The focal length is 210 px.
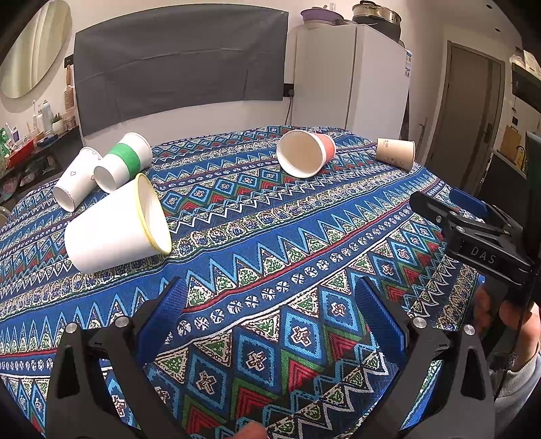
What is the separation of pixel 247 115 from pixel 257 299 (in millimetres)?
1154

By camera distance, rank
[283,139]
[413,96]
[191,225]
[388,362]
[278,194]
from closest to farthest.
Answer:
[388,362] < [191,225] < [278,194] < [283,139] < [413,96]

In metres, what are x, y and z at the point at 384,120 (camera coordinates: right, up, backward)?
(0.601, 0.526, -0.878)

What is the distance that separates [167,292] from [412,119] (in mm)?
2371

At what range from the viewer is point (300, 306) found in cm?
14.7

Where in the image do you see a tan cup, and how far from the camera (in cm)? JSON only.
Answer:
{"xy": [396, 152], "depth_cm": 37.1}

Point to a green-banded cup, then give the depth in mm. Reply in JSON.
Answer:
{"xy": [123, 160], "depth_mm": 249}

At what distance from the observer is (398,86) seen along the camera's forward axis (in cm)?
77.6

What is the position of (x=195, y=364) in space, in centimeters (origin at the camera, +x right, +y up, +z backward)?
(-4.8, -9.3, -10.5)

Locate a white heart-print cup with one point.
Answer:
[76,179]

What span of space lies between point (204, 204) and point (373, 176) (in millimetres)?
290

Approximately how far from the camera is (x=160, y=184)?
0.28m

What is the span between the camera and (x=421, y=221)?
0.799 ft

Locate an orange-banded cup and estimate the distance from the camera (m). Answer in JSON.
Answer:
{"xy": [306, 154], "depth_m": 0.292}

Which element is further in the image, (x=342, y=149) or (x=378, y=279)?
(x=342, y=149)

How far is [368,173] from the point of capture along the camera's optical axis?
0.35 m

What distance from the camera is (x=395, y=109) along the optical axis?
0.86 m

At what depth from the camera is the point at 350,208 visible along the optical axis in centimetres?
25.5

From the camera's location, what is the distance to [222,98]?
962 millimetres

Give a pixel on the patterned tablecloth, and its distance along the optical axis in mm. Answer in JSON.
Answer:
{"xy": [271, 243], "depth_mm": 199}

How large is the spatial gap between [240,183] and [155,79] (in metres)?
0.93

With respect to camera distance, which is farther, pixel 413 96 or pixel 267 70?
pixel 413 96
